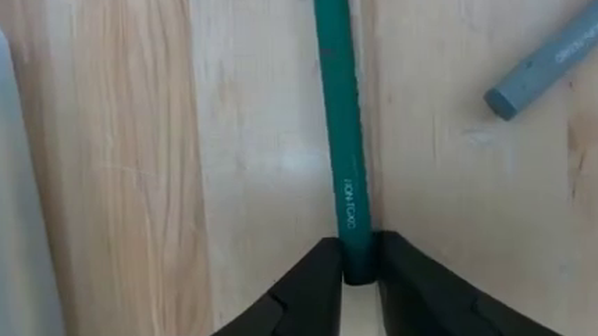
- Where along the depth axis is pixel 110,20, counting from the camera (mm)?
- Somewhere near 85 mm.
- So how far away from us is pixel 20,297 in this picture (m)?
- About 0.088 m from the camera.
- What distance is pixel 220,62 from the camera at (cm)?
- I'd say 7.9 cm.
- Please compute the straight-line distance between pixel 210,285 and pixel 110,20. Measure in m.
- Looks like 0.053 m.
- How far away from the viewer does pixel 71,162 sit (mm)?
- 90 mm or so.
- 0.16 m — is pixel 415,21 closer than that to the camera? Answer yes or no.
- yes
